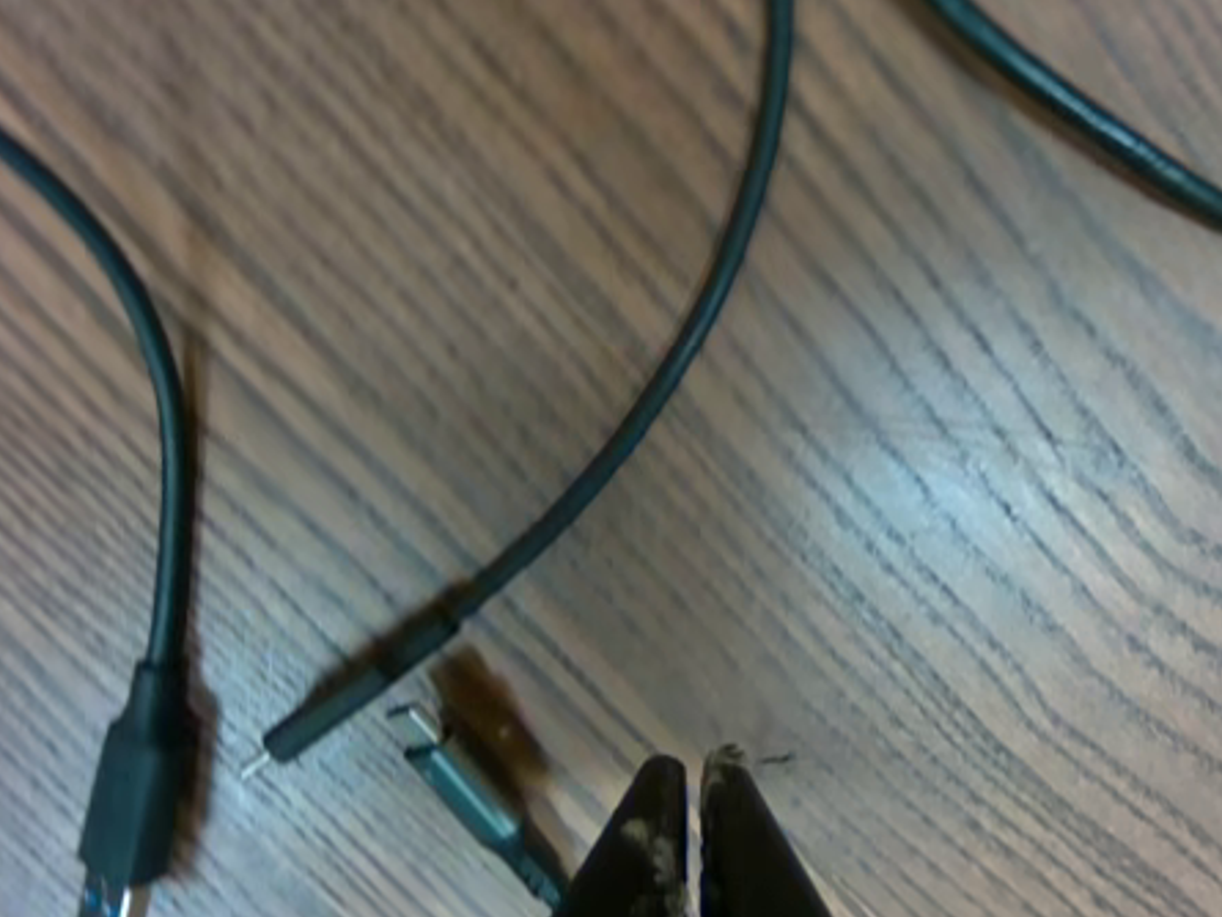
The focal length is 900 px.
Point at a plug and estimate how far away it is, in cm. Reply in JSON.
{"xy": [124, 846], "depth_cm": 14.5}
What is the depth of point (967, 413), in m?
0.147
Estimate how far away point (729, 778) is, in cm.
8.6
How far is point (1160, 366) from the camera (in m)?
0.146
